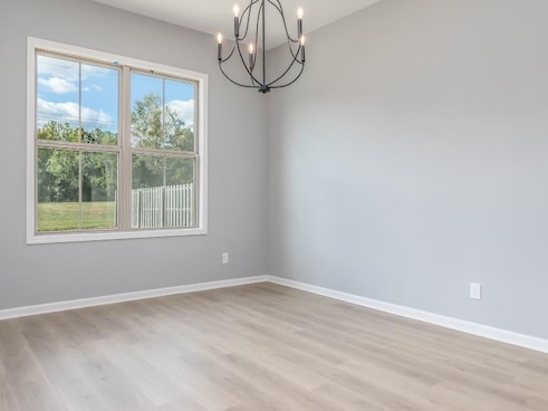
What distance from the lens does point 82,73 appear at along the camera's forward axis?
405cm

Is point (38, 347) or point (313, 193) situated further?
point (313, 193)

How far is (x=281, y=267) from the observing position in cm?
526

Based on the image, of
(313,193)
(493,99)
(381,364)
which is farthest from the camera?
(313,193)

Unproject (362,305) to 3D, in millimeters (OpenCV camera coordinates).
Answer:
(919, 1047, 4242)

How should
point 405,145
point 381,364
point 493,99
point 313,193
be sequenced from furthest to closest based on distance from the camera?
point 313,193, point 405,145, point 493,99, point 381,364

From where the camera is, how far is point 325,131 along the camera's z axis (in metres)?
4.68

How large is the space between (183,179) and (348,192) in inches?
78.0

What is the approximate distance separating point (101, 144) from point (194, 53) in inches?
62.9

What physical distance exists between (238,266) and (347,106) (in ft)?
7.85

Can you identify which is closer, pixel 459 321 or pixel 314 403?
pixel 314 403

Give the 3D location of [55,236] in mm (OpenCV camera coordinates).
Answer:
(-2139, 300, 3827)

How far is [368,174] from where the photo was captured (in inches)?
166

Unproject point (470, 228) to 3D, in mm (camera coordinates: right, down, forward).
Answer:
(1643, 192, 3433)

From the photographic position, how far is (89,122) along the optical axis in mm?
4091

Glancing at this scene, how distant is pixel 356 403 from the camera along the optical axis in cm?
217

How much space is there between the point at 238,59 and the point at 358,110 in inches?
72.9

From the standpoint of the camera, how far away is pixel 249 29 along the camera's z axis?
15.2ft

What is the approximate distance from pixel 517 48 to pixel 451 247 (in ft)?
5.41

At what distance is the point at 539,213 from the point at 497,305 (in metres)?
0.79

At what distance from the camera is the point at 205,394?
2.23 m

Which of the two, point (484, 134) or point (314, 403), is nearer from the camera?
point (314, 403)

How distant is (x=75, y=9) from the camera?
391 cm
